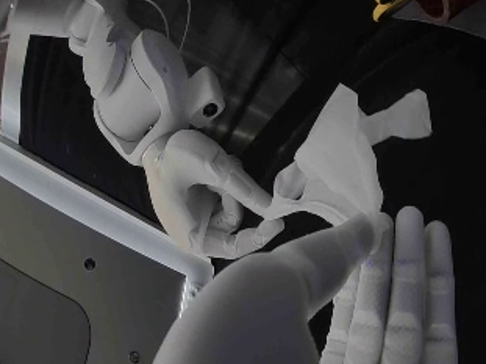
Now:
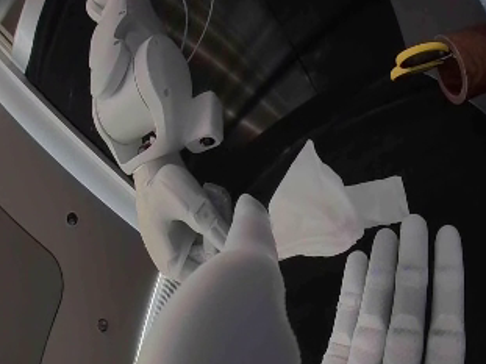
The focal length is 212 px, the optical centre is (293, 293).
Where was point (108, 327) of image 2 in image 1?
[140, 358]
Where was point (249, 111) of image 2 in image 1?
[239, 121]
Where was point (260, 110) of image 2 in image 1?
[249, 117]
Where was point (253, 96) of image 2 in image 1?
[240, 105]
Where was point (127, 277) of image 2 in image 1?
[152, 308]
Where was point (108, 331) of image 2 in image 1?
[141, 362]
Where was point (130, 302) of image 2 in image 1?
[158, 331]
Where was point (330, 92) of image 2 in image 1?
[317, 76]
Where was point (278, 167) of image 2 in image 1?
[281, 163]
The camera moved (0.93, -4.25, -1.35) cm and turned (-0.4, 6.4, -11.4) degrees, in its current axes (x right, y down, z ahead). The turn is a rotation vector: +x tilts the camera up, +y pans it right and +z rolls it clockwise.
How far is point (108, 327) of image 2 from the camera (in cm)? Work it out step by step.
Same point in image 1: (140, 358)
Lens distortion: too large to triangulate
Depth ≈ 94.5 cm
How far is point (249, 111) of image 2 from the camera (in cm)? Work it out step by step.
Same point in image 1: (239, 121)
Lens distortion: too large to triangulate
Depth ≈ 97.8 cm
